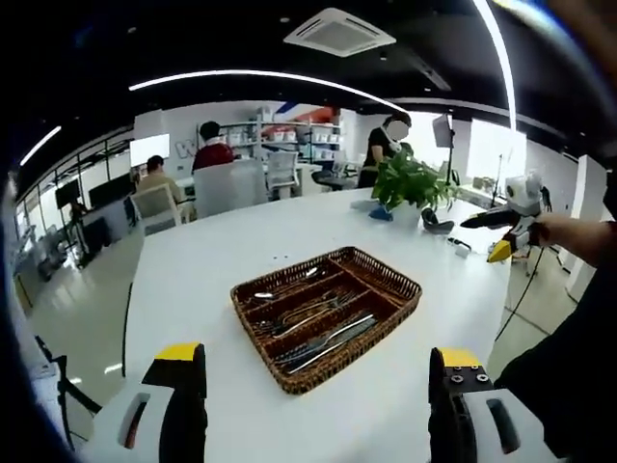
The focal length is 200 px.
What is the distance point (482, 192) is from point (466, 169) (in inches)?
61.03

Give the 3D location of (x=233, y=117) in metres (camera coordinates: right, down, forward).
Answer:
(-2.244, -3.479, 4.137)

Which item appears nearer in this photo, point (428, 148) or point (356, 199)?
point (356, 199)

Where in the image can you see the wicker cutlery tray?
(327,313)

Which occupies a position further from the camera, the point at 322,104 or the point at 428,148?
the point at 322,104

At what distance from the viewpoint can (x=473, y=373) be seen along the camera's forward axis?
6.3cm

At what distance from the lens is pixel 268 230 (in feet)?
2.58

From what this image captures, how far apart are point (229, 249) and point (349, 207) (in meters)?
0.67

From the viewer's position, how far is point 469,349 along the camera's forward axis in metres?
0.30

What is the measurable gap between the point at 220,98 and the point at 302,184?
3615mm

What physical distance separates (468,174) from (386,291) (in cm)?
483.0

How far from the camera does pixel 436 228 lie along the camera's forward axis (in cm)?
77.7

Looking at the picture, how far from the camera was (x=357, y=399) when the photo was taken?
0.24 metres

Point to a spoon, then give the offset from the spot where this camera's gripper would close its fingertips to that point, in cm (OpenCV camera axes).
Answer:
(265, 295), offset (-11.6, 5.0, 30.6)

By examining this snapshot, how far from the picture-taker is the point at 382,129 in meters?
1.40

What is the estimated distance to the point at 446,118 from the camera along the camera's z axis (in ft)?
4.44

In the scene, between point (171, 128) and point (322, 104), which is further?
point (322, 104)

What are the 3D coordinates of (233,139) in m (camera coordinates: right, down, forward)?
(-2.239, -2.893, 4.399)

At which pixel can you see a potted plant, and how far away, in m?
(414, 181), 0.701 m

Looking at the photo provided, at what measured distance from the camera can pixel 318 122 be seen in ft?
16.78
